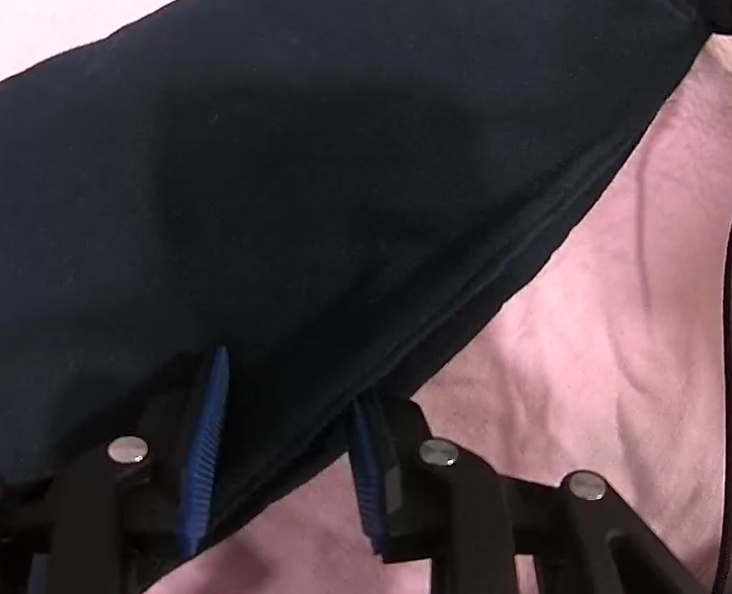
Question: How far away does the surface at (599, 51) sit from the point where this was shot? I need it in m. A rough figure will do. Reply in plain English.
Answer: The camera is 0.15 m from the surface at (599, 51).

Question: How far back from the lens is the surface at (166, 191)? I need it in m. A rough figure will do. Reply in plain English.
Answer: The surface at (166, 191) sits about 0.11 m away.

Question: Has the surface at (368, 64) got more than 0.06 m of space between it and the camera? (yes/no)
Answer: Yes

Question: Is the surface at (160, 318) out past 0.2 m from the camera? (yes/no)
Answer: No

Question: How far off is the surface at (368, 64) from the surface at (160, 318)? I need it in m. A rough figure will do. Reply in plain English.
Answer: roughly 0.09 m

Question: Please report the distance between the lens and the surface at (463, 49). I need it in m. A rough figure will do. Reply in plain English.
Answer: Maybe 0.13 m.

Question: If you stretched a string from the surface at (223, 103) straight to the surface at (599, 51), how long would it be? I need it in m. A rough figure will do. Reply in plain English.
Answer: About 0.13 m.

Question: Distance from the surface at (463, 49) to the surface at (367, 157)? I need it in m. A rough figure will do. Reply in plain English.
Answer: Estimated: 0.05 m.

